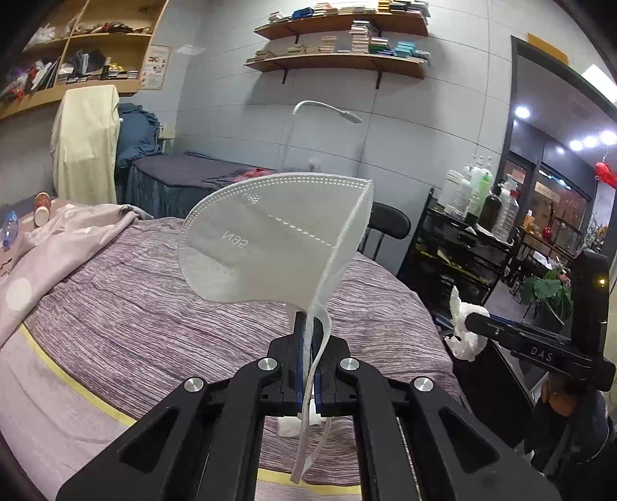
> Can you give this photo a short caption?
Robot gripper holding up a face mask
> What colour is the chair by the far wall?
The chair is black.
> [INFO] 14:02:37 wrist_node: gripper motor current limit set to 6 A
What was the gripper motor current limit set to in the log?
6 A
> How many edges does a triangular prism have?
Nine edges
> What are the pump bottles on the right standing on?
They are standing on top of a black shelf unit.
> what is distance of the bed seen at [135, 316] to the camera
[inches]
around 9.9 inches
